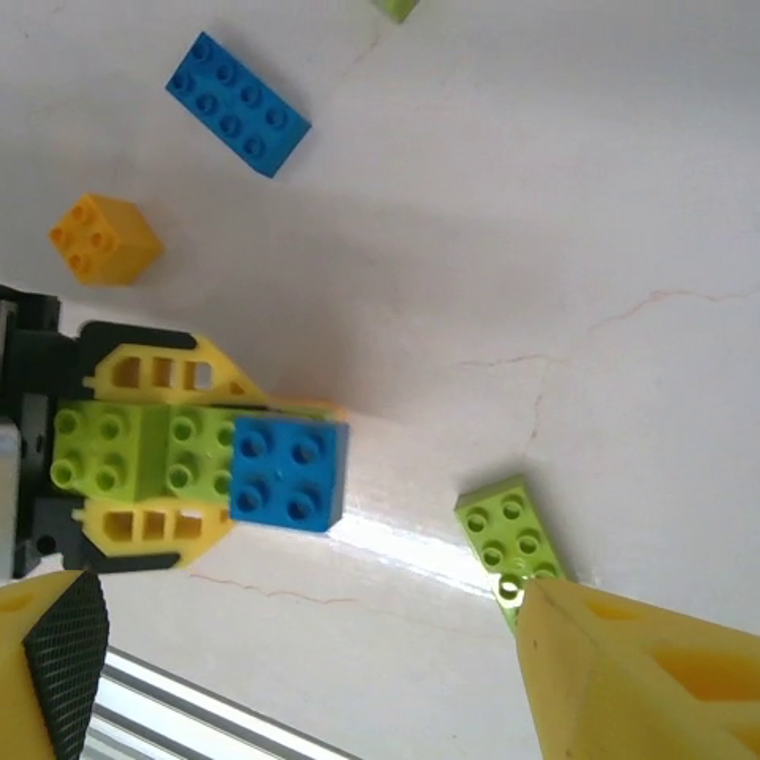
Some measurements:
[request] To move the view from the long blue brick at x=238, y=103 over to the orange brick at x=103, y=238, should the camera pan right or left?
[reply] left
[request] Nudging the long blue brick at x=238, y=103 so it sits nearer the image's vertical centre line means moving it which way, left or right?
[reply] right
